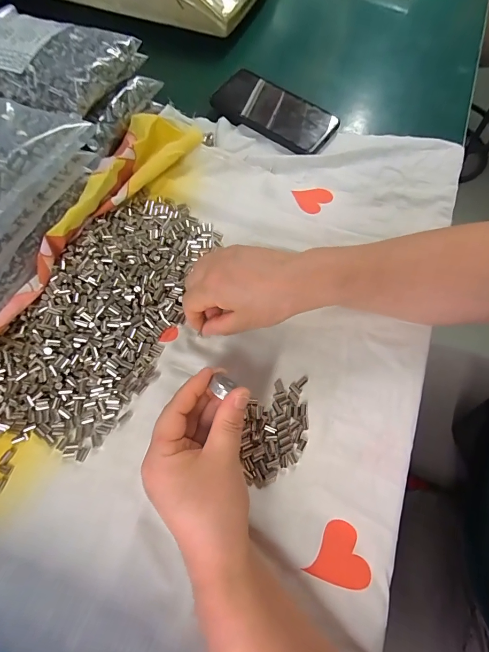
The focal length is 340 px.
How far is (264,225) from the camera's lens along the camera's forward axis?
386 millimetres

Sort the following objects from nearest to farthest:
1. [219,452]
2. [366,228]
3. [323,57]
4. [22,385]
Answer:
1. [219,452]
2. [22,385]
3. [366,228]
4. [323,57]

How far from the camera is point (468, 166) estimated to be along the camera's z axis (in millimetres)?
1457

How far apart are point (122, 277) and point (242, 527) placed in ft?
0.801

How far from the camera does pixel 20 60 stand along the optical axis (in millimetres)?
344

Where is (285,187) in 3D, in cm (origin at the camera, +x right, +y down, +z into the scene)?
(5.0, -16.4, 41.0)

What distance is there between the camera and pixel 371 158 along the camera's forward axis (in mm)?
423

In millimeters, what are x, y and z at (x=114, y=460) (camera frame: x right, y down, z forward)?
(-106, 111, 286)

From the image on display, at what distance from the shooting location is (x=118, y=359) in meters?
0.313

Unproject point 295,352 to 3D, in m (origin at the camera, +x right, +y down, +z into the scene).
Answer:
(0.049, 0.026, 0.323)

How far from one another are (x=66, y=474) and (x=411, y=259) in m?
0.335

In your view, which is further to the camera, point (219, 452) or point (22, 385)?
point (22, 385)

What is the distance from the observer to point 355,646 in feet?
0.757

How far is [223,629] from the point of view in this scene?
0.191m

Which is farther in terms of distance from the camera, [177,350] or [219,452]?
[177,350]

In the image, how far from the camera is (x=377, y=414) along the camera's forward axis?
0.969ft

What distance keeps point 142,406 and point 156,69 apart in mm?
602

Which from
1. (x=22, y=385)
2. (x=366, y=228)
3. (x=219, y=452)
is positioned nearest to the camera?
(x=219, y=452)

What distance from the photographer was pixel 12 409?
299 millimetres

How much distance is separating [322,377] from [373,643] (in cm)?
19.0

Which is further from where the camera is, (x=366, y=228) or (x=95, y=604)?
(x=366, y=228)

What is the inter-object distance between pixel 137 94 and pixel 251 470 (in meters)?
0.430

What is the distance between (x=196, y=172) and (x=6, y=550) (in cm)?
39.9
